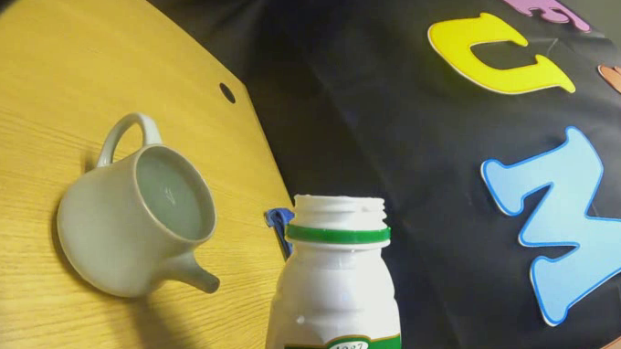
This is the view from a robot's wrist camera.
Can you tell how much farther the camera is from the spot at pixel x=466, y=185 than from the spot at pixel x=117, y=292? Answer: Around 33.1 cm
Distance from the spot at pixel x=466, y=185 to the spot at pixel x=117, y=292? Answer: Around 51.1 cm
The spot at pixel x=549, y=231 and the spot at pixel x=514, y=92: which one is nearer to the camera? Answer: The spot at pixel x=549, y=231
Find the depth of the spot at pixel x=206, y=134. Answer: Around 43.7 cm
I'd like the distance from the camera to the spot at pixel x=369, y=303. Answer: Around 8.5 cm
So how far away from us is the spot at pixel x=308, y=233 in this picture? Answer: Around 9.3 cm
